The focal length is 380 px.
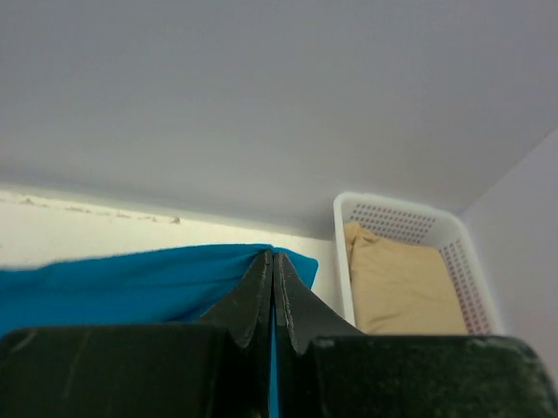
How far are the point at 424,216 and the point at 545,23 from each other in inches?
13.62

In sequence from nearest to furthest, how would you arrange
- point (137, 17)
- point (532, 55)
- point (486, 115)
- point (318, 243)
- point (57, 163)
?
1. point (137, 17)
2. point (532, 55)
3. point (486, 115)
4. point (57, 163)
5. point (318, 243)

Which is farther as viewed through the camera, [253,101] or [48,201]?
[48,201]

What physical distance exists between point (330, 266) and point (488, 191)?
299 millimetres

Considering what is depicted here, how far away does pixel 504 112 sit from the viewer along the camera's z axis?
0.520 meters

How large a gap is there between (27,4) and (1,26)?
0.046m

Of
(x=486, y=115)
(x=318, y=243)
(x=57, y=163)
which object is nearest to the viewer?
(x=486, y=115)

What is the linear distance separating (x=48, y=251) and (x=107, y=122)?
213 mm

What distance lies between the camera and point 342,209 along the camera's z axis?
0.648 m

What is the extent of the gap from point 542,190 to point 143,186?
61.3cm

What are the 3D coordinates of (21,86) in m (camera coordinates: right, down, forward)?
(-0.326, -0.156, 0.474)

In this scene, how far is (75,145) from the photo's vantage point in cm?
55.2

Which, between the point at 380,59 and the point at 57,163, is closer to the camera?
the point at 380,59

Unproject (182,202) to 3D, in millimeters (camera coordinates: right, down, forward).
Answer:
(-166, -12, 652)

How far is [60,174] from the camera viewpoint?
59.6cm

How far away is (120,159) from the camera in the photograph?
1.884ft

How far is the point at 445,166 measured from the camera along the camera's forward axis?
1.972 feet

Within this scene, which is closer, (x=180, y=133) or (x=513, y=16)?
(x=513, y=16)

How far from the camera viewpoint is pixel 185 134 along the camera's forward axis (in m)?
0.540

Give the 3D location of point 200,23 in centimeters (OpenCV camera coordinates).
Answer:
(-8.8, -20.6, 42.0)

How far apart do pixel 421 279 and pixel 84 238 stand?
1.793 ft

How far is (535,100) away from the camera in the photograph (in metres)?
0.505

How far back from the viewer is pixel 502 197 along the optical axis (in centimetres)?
61.4
